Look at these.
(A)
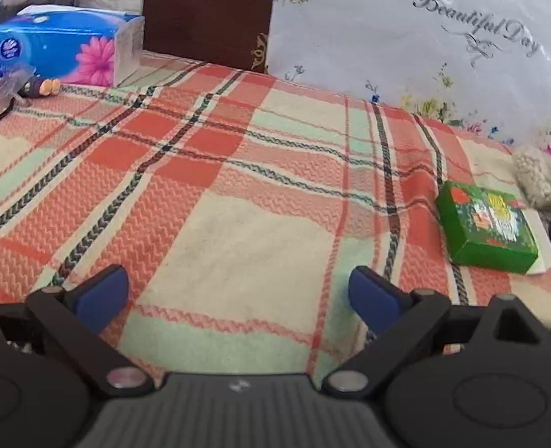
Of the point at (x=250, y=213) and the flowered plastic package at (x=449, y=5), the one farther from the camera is the flowered plastic package at (x=449, y=5).
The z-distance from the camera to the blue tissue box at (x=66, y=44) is 9.4 inches.
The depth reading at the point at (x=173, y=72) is 13.0 inches.
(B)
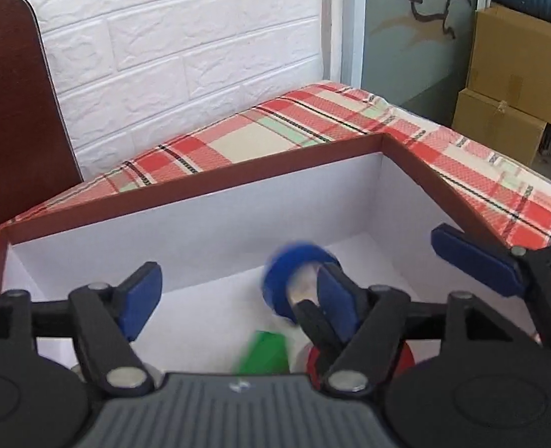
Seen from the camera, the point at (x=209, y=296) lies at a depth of 10.7 inches.
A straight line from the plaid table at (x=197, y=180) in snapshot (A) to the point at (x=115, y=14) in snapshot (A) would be 7.6 inches long.
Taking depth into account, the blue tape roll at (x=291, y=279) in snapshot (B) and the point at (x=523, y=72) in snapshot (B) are 41.1 inches apart.
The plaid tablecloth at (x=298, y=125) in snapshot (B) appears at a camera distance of 17.4 inches.
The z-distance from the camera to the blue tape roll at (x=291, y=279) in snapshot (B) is 9.8 inches.
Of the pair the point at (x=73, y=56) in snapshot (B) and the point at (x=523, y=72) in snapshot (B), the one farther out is the point at (x=523, y=72) in snapshot (B).
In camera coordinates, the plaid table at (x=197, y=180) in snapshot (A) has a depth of 7.7 inches.
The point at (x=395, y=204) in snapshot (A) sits 8.6 inches from the camera.
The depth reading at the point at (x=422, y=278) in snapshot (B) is 9.9 inches.
